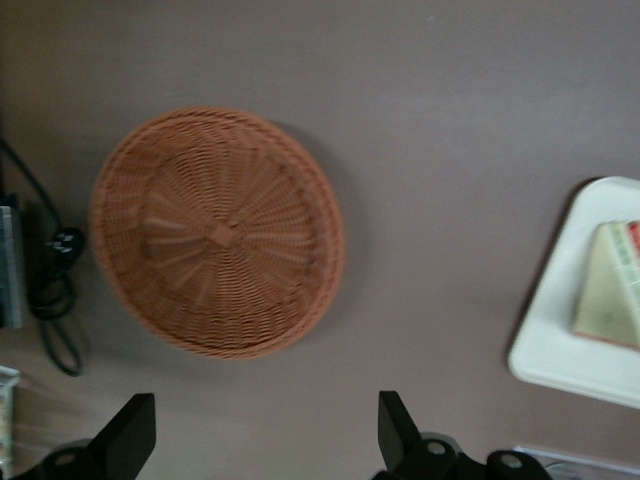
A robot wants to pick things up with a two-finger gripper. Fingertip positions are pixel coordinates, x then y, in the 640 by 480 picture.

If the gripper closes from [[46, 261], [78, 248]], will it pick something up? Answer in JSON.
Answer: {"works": false, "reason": "slips"}

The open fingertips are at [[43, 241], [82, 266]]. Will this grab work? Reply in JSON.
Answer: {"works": true}

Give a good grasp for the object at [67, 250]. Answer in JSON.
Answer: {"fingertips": [[44, 245], [79, 264]]}

